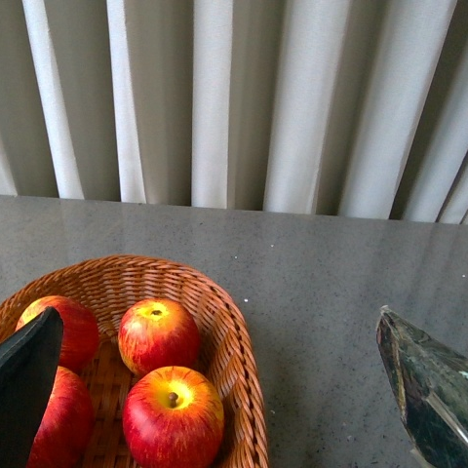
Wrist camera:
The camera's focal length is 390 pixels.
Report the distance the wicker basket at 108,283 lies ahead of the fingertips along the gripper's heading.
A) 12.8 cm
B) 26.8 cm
B
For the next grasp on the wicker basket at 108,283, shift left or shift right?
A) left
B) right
A
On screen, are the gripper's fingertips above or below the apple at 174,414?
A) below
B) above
B
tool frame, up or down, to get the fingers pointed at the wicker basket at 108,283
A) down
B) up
A
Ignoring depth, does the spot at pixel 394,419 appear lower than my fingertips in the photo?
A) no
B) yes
B
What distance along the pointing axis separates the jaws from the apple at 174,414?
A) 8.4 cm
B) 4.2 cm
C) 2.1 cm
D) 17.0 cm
A
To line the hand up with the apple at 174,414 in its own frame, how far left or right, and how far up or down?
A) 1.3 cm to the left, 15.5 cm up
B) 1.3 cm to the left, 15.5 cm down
B
